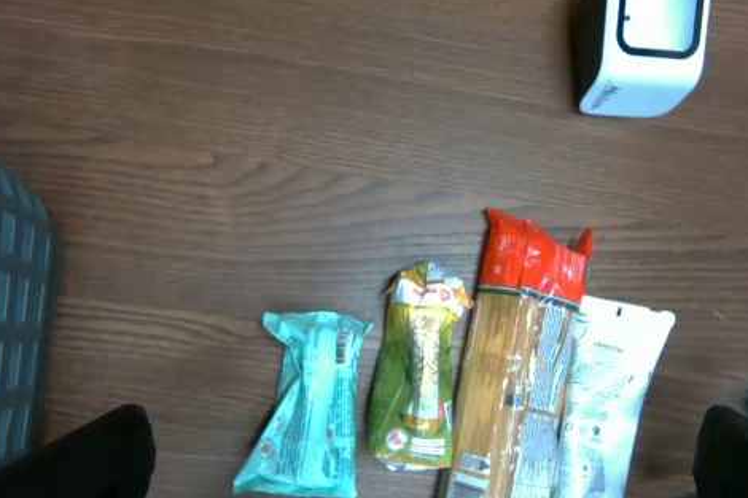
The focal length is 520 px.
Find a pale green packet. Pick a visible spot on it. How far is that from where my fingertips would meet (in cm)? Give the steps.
Where the fingertips would meet: pixel (410, 436), depth ≈ 9.5 cm
Pale green packet: pixel (303, 460), depth ≈ 34.0 cm
Forward = object depth - fingertip depth = 34.0 - 9.5 = 24.5 cm
Right of the fingertips ≈ -7.3 cm
Down from the fingertips ≈ 10.3 cm
Total distance = √(forward² + right² + down²) = √(24.5² + (-7.3)² + 10.3²) = 27.6 cm
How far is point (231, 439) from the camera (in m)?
0.367
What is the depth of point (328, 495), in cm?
34.8
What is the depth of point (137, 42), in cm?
40.9
